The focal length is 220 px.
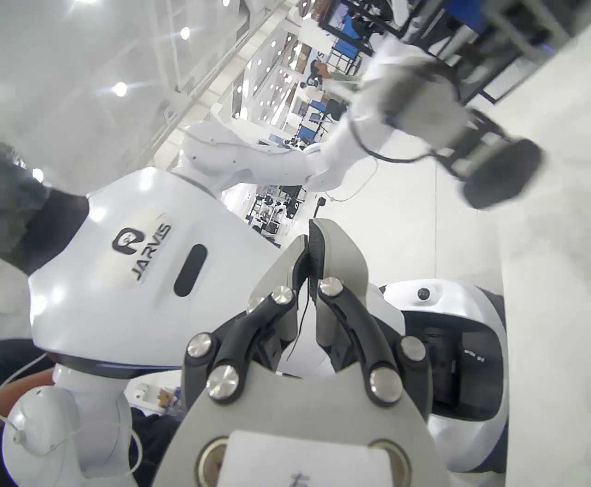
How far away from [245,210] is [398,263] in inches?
166.76

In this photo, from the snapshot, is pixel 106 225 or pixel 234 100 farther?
pixel 234 100

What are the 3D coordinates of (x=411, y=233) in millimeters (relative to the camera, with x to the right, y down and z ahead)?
(762, -5, 1608)

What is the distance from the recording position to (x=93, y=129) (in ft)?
10.47

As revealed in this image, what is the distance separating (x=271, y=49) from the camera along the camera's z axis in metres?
5.41

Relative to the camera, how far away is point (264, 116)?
6012mm

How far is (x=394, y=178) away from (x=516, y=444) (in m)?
2.12

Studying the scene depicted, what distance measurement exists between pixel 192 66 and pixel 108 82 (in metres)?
2.03

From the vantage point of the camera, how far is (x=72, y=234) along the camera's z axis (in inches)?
9.68

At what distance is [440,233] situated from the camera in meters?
1.37

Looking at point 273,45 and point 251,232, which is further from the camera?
point 273,45

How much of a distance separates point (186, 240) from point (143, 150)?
5621mm

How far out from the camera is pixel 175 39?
12.262 ft

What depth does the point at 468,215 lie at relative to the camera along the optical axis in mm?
1259

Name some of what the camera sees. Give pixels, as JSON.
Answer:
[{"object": "thin black zip tie", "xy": [302, 317]}]

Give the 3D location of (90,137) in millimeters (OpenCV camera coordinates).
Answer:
(-3503, -1546, 3201)

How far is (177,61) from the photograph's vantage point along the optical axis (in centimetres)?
405.3

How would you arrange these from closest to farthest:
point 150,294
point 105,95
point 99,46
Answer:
1. point 150,294
2. point 99,46
3. point 105,95
